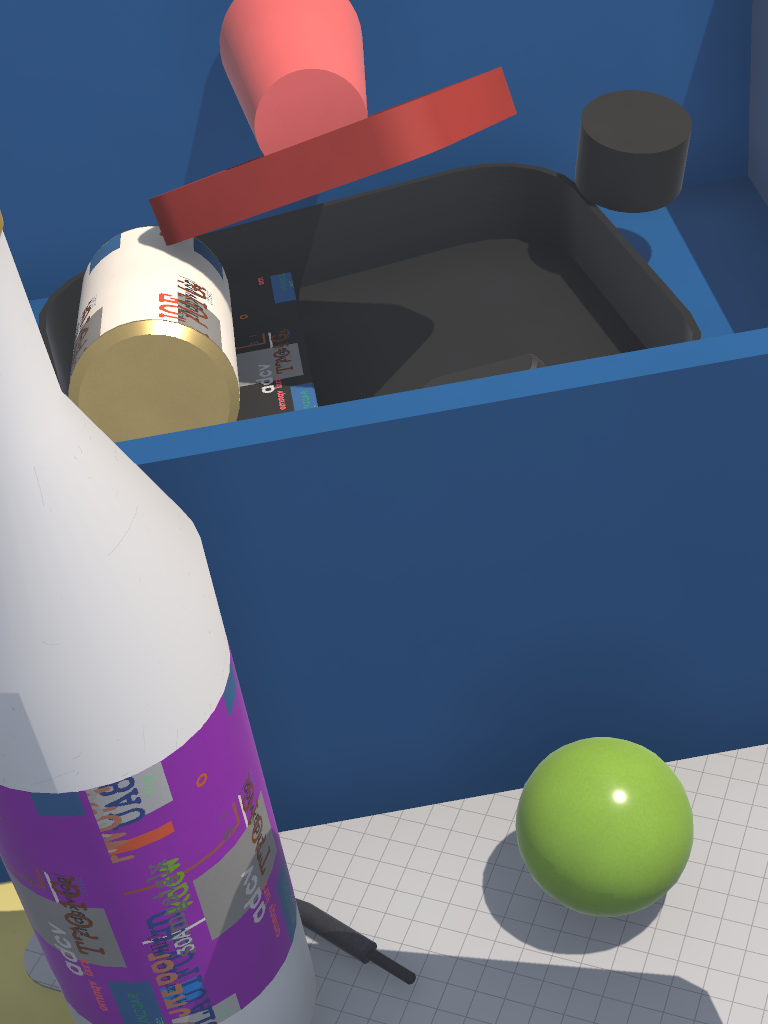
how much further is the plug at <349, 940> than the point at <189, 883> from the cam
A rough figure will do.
about 9cm
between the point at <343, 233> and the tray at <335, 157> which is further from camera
the point at <343, 233>
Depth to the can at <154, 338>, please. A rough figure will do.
about 60cm
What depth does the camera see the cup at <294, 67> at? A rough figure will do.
about 67cm
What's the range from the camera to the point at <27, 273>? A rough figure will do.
about 85cm
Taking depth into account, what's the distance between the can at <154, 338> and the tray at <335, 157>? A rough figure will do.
about 10cm
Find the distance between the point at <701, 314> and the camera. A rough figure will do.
about 77cm
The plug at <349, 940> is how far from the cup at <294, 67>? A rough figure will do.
about 36cm
